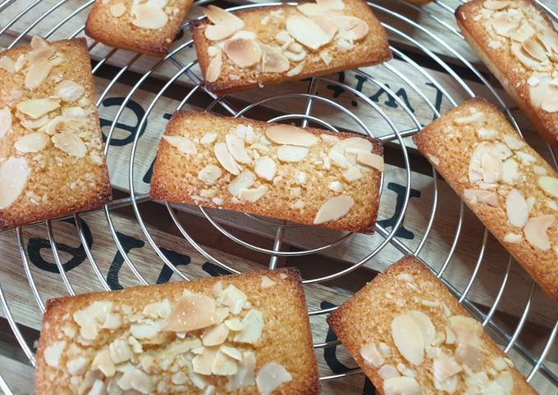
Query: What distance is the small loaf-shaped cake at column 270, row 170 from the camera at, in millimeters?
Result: 283 millimeters.
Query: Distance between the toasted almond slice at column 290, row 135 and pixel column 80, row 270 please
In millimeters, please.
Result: 96 millimeters.
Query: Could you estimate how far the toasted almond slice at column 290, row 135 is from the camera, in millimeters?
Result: 290 millimeters.
